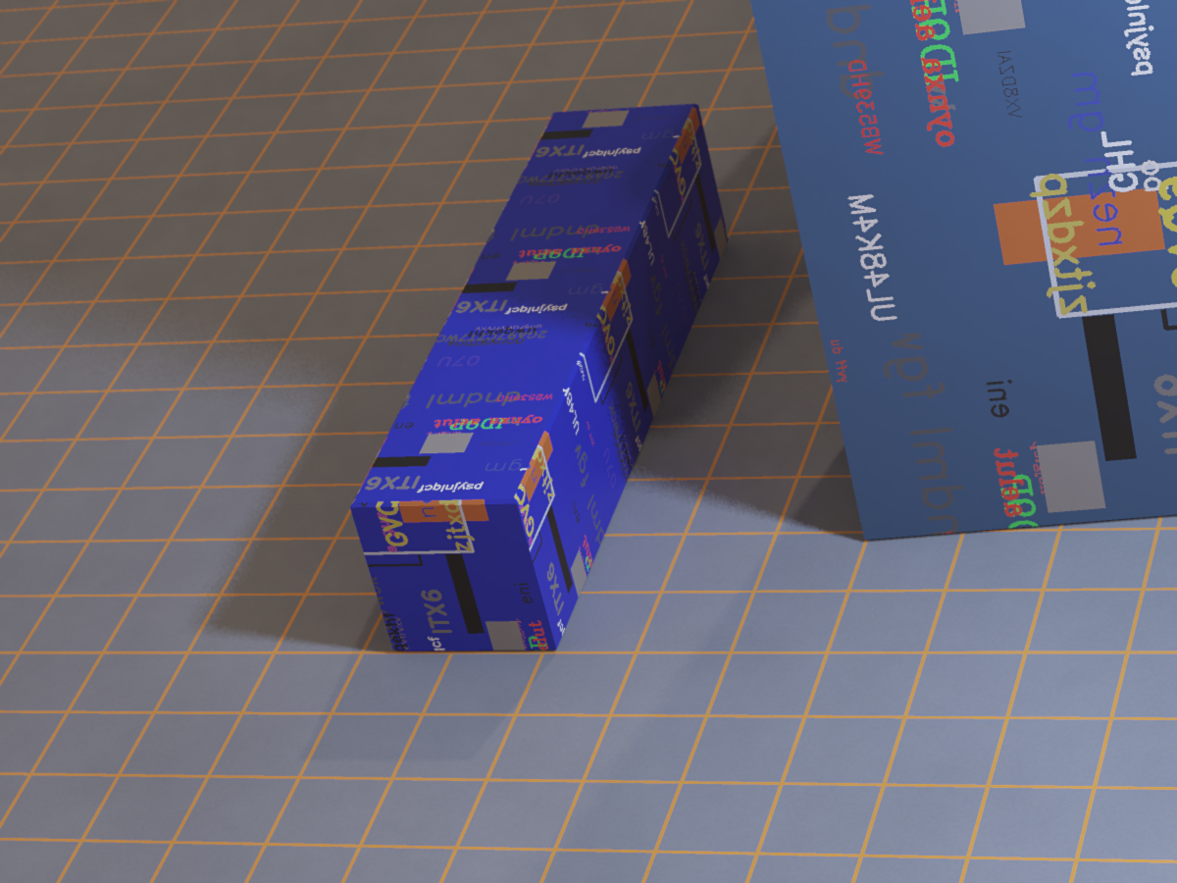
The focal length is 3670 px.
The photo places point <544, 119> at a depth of one hundred three centimetres.
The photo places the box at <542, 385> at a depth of eighty-three centimetres.
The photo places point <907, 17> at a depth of seventy-five centimetres.
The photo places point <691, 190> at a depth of ninety-two centimetres.
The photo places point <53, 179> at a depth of one hundred six centimetres.
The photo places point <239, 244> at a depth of one hundred one centimetres.
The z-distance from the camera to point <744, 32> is one hundred five centimetres.
